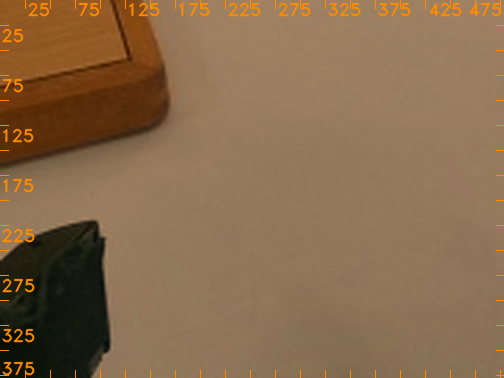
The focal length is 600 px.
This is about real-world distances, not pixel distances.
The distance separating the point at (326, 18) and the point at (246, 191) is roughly 8.2 cm.
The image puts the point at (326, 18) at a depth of 21.8 cm.
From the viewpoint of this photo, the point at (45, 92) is 16.8 cm away.
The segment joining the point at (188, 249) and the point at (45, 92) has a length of 5.8 cm.
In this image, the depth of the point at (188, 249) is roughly 16.1 cm.
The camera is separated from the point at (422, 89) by 19.6 cm.
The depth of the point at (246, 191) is 17.2 cm.
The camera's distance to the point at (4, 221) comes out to 16.7 cm.
